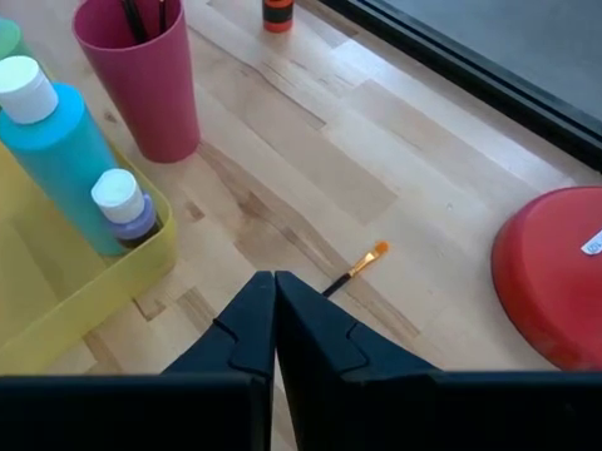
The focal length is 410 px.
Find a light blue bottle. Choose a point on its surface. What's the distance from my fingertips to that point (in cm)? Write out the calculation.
Where the fingertips would meet: at (281, 291), depth: about 10.9 cm
Light blue bottle: at (48, 130), depth: about 21.0 cm
Forward = object depth - fingertip depth = 21.0 - 10.9 = 10.1 cm
Right of the fingertips: about -11.0 cm
Down from the fingertips: about -6.6 cm
Total distance = sqrt(forward^2 + right^2 + down^2) = sqrt(10.1^2 + (-11.0)^2 + (-6.6)^2) = 16.3 cm
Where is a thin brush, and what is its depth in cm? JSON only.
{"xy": [383, 246], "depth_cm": 31.6}
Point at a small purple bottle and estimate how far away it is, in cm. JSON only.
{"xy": [126, 206], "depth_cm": 23.3}
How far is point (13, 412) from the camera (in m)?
0.035
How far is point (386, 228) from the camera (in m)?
0.324
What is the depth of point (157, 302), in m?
0.307
